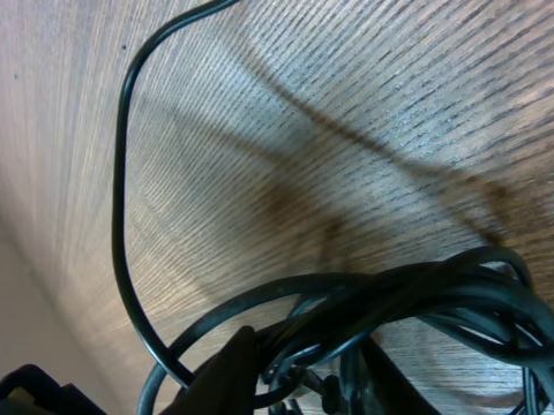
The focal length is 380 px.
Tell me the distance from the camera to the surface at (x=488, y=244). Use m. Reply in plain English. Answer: The camera is separated from the surface at (x=488, y=244) by 0.098 m.
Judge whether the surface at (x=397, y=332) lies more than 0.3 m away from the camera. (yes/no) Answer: No
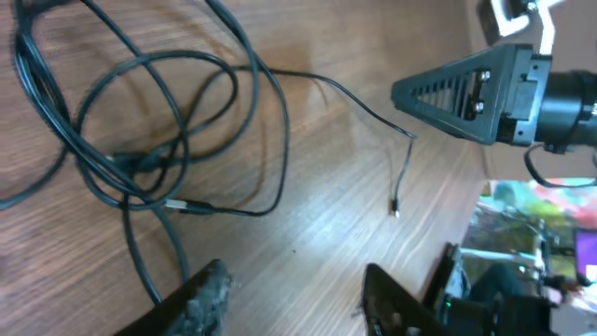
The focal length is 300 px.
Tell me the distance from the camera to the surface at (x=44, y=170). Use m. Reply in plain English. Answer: The camera is separated from the surface at (x=44, y=170) by 0.145 m.
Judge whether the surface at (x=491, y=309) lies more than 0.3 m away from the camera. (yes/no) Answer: Yes
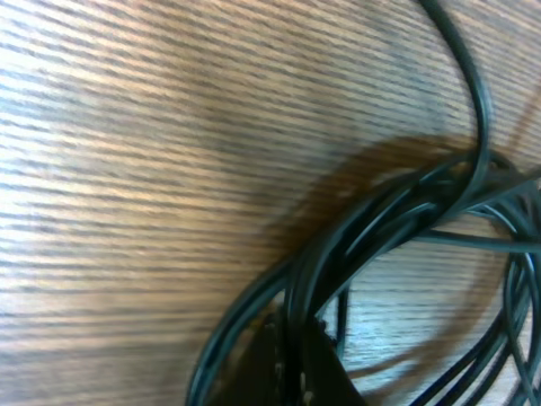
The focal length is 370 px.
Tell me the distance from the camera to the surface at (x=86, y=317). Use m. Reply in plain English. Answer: The camera is separated from the surface at (x=86, y=317) by 0.089 m.
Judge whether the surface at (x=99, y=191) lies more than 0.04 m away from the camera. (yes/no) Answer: Yes
